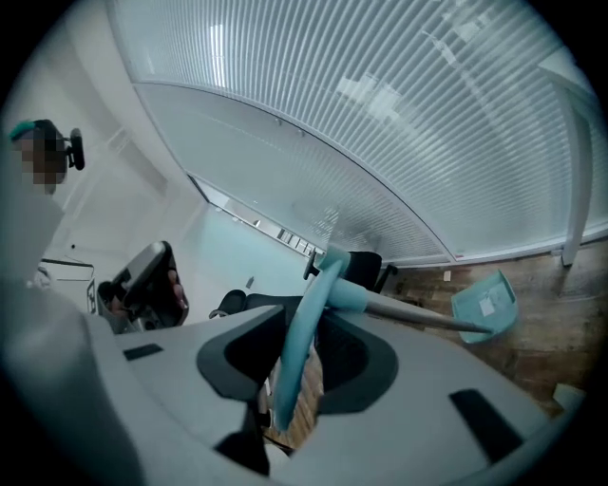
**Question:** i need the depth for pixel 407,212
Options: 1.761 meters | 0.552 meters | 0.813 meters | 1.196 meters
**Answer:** 0.552 meters

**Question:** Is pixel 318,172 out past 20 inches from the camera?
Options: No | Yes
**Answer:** Yes

